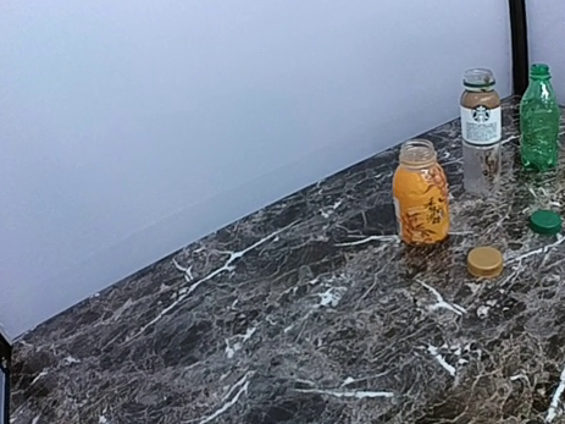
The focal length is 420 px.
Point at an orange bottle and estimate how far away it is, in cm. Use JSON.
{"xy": [421, 194], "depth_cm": 43.9}
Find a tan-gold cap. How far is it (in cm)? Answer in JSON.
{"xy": [486, 260], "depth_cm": 42.5}
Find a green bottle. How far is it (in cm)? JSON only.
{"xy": [539, 114], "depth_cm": 53.2}
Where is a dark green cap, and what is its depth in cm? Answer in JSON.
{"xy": [546, 221], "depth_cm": 45.9}
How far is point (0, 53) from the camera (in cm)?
37.0
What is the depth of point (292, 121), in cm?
65.0
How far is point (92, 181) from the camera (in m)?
0.504
